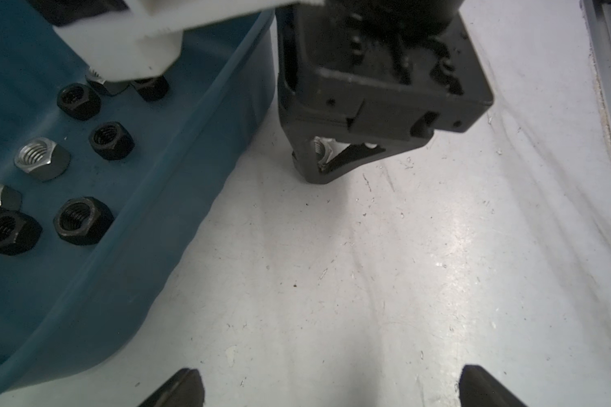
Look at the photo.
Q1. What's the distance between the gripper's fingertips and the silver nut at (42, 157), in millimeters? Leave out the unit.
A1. 204

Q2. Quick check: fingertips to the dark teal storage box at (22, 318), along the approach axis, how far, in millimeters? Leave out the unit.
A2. 45

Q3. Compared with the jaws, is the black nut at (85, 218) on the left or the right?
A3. left

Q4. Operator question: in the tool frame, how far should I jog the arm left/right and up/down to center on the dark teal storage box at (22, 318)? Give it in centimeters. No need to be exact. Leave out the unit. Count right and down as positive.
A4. (-16, 2)

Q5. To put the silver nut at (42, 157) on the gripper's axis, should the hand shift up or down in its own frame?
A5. up

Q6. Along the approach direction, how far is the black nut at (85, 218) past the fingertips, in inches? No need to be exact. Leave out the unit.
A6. 3

